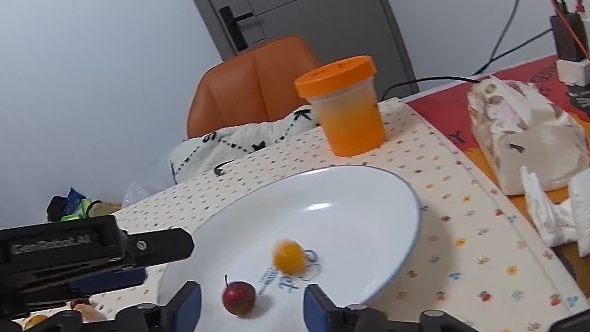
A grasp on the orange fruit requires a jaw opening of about 26 mm.
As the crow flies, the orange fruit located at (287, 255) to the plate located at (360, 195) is 84 mm.
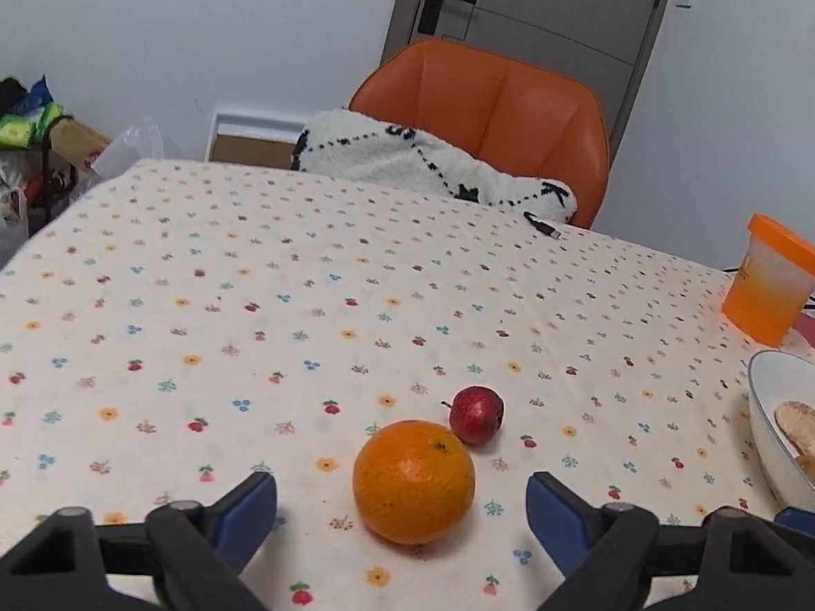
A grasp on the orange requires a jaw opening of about 39 mm.
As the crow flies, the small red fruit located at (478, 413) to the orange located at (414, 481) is 62 mm.
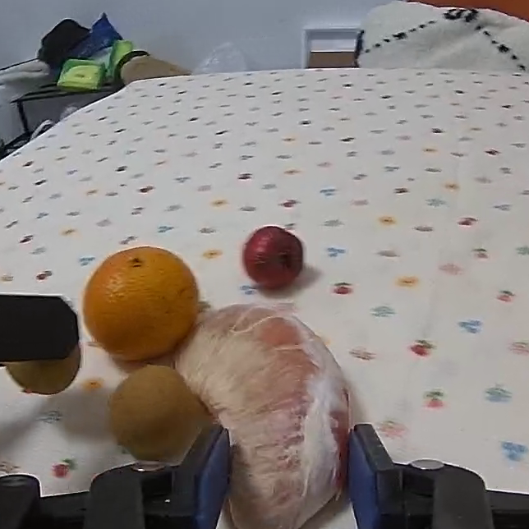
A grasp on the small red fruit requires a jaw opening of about 24 mm.
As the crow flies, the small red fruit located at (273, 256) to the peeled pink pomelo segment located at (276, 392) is 96 mm.
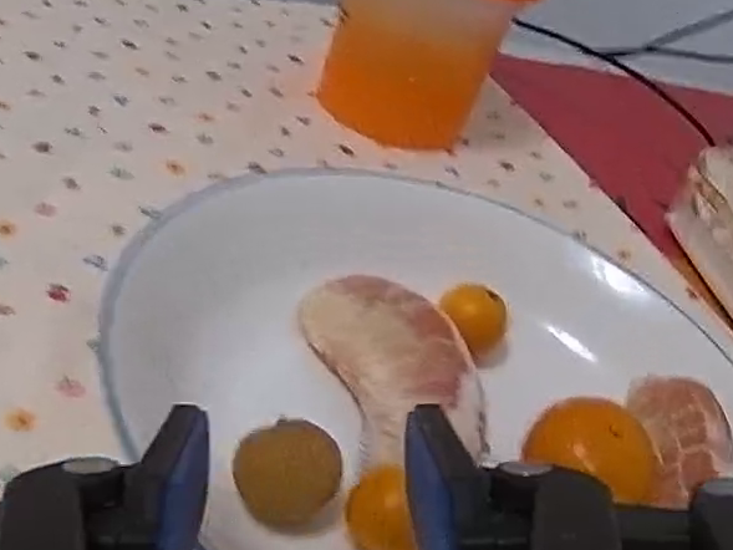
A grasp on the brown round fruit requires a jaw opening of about 26 mm.
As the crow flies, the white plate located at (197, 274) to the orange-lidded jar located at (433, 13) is 196 mm.
